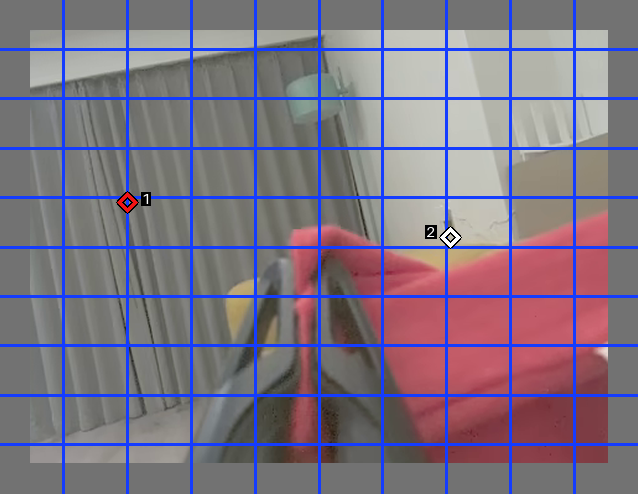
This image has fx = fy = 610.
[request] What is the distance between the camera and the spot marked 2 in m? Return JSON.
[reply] {"answer_m": 2.43}
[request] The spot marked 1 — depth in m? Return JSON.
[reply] {"answer_m": 3.62}
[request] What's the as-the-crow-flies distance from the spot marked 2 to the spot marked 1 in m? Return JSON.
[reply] {"answer_m": 2.07}
